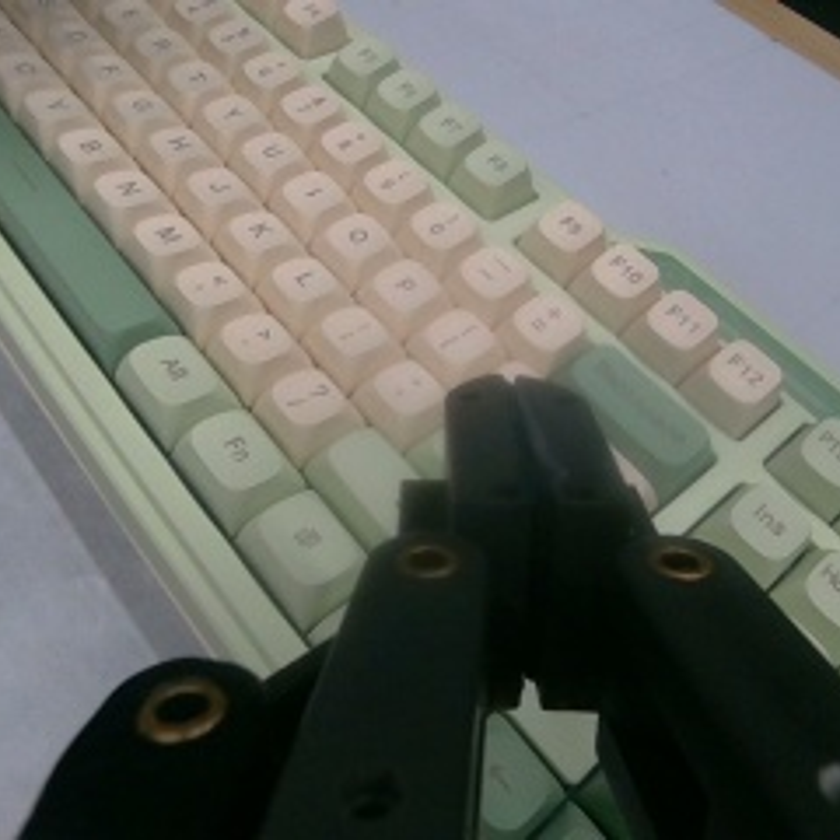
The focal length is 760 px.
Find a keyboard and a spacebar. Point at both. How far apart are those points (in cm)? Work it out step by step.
Keyboard: pixel (253, 243), depth ≈ 18.0 cm
Spacebar: pixel (117, 316), depth ≈ 16.2 cm
Difference across the image ≈ 3.2 cm
Depth difference = 18.0 - 16.2 = 1.8 cm
Distance = √(difference across the image² + depth difference²) = √(3.2² + 1.8²) = 3.7 cm
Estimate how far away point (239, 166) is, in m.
0.200
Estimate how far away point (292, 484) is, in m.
0.148
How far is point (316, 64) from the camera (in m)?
0.233
